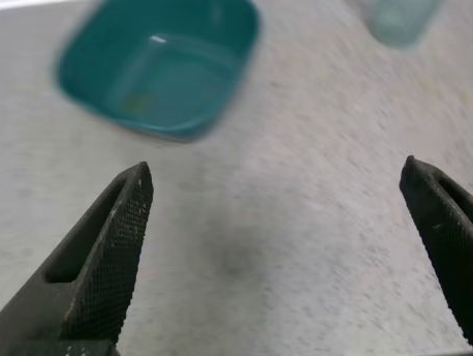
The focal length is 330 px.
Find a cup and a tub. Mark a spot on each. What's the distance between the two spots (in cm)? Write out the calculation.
Cup: at (402, 21), depth ≈ 45.3 cm
Tub: at (157, 67), depth ≈ 46.5 cm
Difference across the image ≈ 34.3 cm
Depth difference = 46.5 − 45.3 = 1.2 cm
Total distance = √(difference across the image² + depth difference²) = √(34.3² + 1.2²) = 34.3 cm
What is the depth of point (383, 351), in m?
0.313
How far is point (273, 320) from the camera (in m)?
0.331
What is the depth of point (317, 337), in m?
0.322
